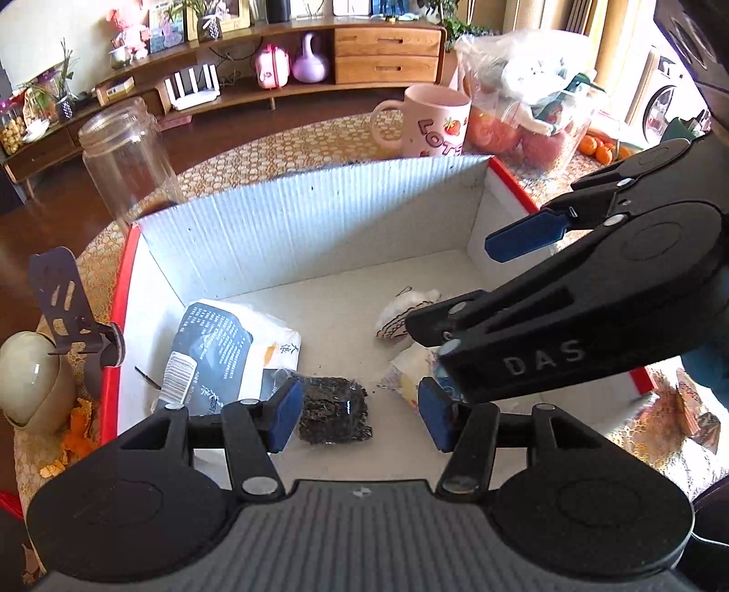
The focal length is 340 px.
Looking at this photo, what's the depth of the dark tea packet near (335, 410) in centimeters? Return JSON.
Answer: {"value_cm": 20.7}
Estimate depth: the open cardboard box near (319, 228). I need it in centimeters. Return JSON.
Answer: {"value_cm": 25.4}
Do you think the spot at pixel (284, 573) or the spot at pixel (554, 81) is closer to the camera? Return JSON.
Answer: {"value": "spot at pixel (284, 573)"}
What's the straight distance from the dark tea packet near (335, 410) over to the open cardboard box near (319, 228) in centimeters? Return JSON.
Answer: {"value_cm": 13.4}
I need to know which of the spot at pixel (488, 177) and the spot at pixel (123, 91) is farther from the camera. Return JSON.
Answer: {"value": "spot at pixel (123, 91)"}
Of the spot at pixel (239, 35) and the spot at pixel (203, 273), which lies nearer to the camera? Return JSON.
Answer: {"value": "spot at pixel (203, 273)"}
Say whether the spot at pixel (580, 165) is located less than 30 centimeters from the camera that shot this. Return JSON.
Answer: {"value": false}
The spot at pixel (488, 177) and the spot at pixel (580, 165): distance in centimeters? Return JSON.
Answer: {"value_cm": 35.4}
